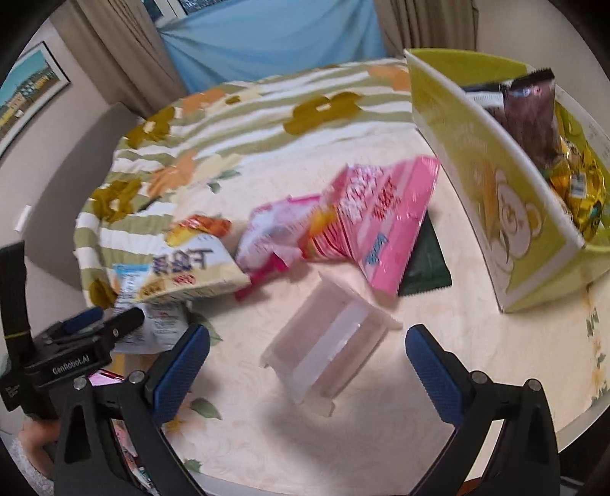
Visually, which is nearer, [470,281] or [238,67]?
[470,281]

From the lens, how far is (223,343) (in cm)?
20.1

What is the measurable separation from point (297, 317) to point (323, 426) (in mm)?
94

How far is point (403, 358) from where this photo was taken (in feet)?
0.504

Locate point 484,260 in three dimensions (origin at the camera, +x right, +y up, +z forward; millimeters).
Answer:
(157, 0, 161)

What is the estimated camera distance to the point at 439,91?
156mm

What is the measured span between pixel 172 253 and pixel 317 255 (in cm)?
12.7

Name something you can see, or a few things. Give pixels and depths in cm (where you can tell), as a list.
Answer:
- clear plastic box (330, 345)
- green bin (492, 179)
- yellow chip bag (191, 271): 17.7 cm
- dark brown packet (530, 115)

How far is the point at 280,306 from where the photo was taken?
20.1 cm

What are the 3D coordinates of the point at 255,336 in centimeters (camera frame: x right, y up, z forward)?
(-4.4, -6.8, 19.6)

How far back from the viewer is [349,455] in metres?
0.130

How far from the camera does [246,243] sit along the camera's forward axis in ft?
0.628

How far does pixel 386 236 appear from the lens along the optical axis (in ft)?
0.502

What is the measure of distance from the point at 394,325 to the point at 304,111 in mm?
728

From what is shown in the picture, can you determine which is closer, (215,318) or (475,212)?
(475,212)

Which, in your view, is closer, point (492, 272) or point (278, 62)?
point (492, 272)

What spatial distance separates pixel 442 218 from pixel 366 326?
124 mm

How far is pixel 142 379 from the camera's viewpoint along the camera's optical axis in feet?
0.196
